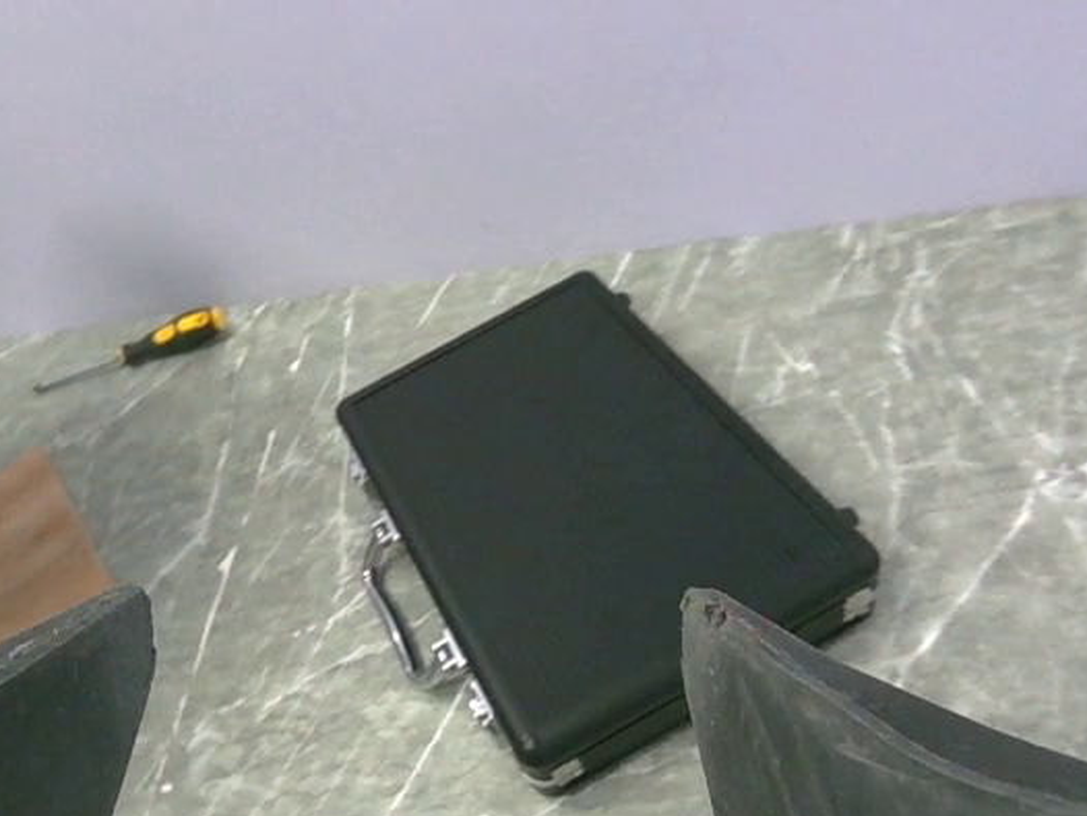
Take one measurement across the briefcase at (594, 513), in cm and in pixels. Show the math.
True span: about 24.6 cm
Opposite edges: (390, 633), (747, 425)
Span in the image = sqrt((747 - 390)^2 + (633 - 425)^2) = 413 px
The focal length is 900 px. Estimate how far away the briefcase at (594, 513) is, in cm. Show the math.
Distance from the camera = focal length * true span / span in the image = 900 * 24.6 / 413 = 53.6 cm
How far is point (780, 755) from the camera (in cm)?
10.2
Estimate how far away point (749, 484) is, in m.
0.481
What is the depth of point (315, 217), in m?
0.746
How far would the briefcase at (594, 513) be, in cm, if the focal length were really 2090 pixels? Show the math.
Distance from the camera = focal length * true span / span in the image = 2090 * 24.6 / 413 = 124.5 cm
